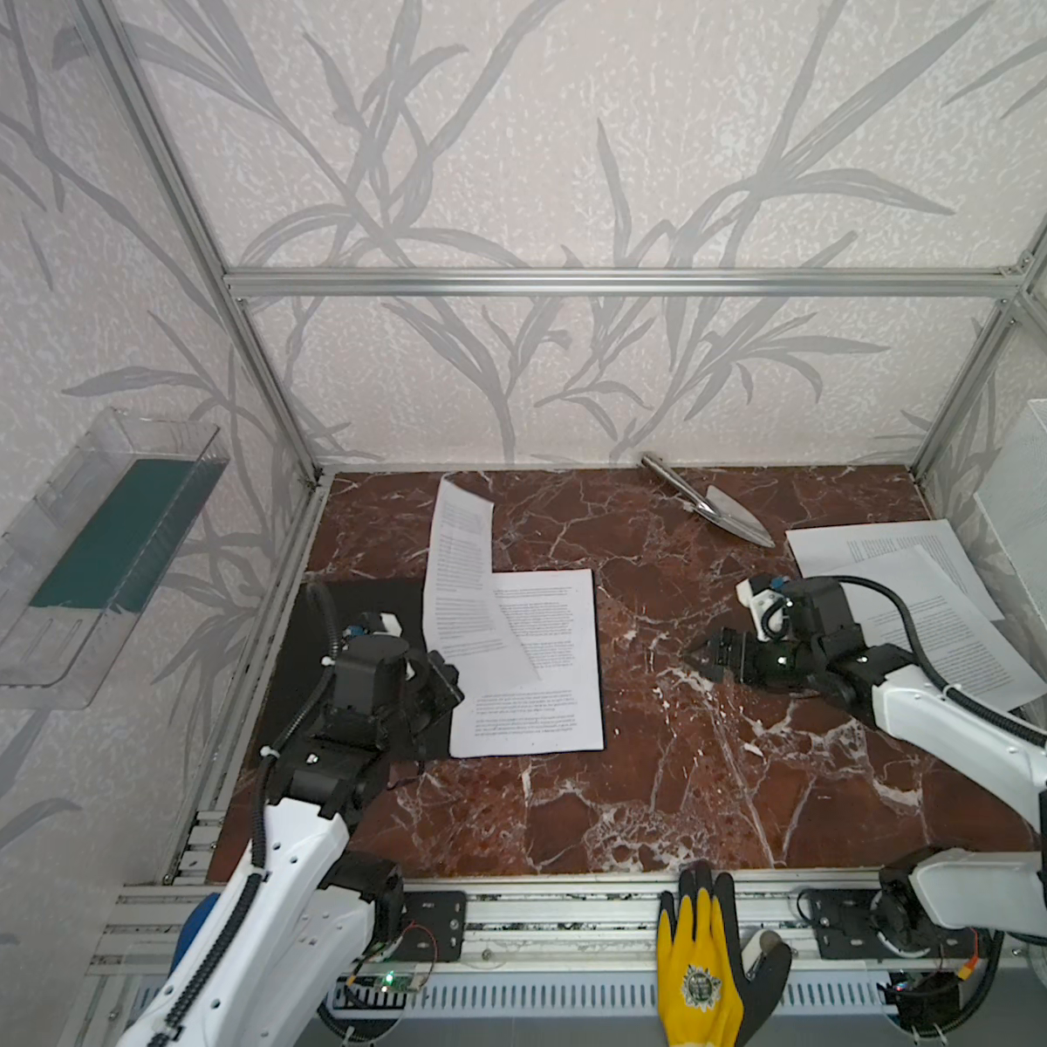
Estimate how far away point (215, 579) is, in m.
0.98
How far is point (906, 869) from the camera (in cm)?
66.0
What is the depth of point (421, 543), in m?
1.13
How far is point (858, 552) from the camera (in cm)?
112.0
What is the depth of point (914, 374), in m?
1.13
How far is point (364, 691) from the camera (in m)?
0.59
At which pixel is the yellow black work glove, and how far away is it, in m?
(708, 995), 0.695 m
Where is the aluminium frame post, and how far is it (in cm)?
(293, 433), 117.4 cm
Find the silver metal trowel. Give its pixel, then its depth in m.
(720, 505), 1.168 m
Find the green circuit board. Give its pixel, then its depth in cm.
(393, 981), 72.2 cm
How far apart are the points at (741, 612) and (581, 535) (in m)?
0.30
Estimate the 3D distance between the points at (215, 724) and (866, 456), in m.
1.24
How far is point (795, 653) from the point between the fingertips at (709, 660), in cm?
14.5
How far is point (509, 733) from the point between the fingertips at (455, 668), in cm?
15.3
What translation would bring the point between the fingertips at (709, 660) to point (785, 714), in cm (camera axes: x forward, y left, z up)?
5.6, -12.1, -8.9
